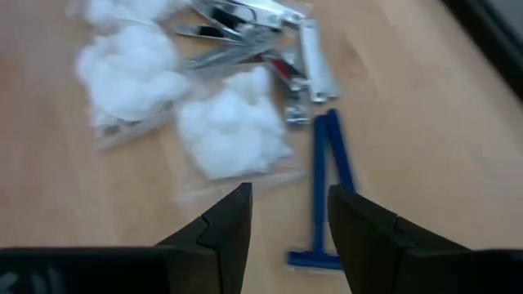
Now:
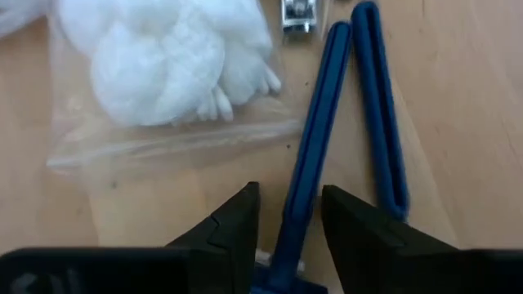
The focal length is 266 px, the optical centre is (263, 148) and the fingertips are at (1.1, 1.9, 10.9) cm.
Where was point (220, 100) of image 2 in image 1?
[262, 162]
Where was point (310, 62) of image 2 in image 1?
[305, 139]
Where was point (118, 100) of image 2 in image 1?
[212, 165]
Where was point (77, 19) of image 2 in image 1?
[191, 126]
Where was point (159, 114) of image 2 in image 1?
[233, 170]
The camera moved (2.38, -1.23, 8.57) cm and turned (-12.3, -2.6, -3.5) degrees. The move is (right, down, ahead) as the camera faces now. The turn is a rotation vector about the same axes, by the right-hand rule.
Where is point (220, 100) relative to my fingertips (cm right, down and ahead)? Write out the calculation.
Match in image 1: (262, 162)
Lens distortion: small
Without the rotation = (262, 162) rotated by (12.3, 2.6, 3.5) degrees = (275, 105)
Parallax in x = 275 - 220 = 55 px
Pixels from centre = 275 - 263 = 12 px
Depth = (focal length * move right - pixels from centre * move ahead) / parallax = (266 * 2.38 - 12 * 8.57) / 55 = (633.08 - 102.84) / 55 = 530.24 / 55 = 9.6 cm
Right of the camera = (x - centre x) * depth / focal length = (220 - 263) * 9.6 / 266 = -1.6 cm
Down from the camera = (y - centre y) * depth / focal length = (100 - 148) * 9.6 / 266 = -1.7 cm
From the fingertips = (right, down, depth) - fingertips = (-1.6, -1.7, 9.6) - (1.1, 1.9, 10.9) = (-2.7, -3.6, -1.3) cm
Between the fingers? no
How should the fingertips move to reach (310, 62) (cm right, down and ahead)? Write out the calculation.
Match in image 1: (305, 139)
Lens distortion: small
Without the rotation = (305, 139) rotated by (12.3, 2.6, 3.5) degrees = (321, 83)
Parallax in y = 83 - 62 = 21 px
Pixels from centre = 83 - 148 = -65 px
Depth = (focal length * move down - pixels from centre * move ahead) / parallax = (266 * (-1.23) - (-65) * 8.57) / 21 = (-327.18 - (-557.05)) / 21 = 229.87 / 21 = 10.9 cm
Right of the camera = (x - centre x) * depth / focal length = (310 - 263) * 10.9 / 266 = 1.9 cm
Down from the camera = (y - centre y) * depth / focal length = (62 - 148) * 10.9 / 266 = -3.5 cm
From the fingertips = (right, down, depth) - fingertips = (1.9, -3.5, 10.9) - (1.1, 1.9, 10.9) = (0.8, -5.4, 0.0) cm
Between the fingers? no
